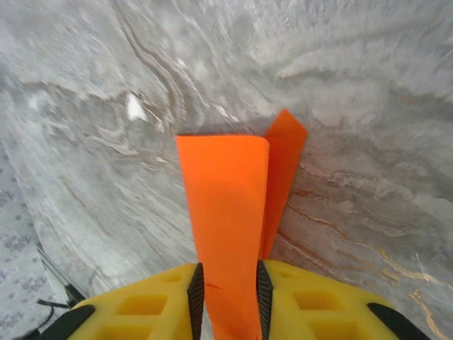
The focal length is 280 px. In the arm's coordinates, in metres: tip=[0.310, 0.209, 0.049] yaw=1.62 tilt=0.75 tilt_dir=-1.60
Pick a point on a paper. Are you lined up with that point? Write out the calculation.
Paper: at (226, 191)
Going straight down, the gripper lands at: (294, 223)
Error right in the image ≈ -0.036 m
Error up in the image ≈ 0.006 m
Image right, in the arm's axes = (cos(yaw), sin(yaw)) = (cos(1.62), sin(1.62)) = (-0.049, 0.999)
Image up, in the arm's axes = (-sin(yaw), cos(yaw)) = (-0.999, -0.049)
Move = error right * image right + error up * image up = -0.036 * (-0.049, 0.999) + 0.006 * (-0.999, -0.049) = (-0.004, -0.036) m
Goal = tip + move = (0.310, 0.209) + (-0.004, -0.036) = (0.306, 0.173) m
Distance to move = sqrt((-0.004)^2 + (-0.036)^2) = 0.036 m
Lined up (within 0.02 m)? 0.036 >= 0.02, so no
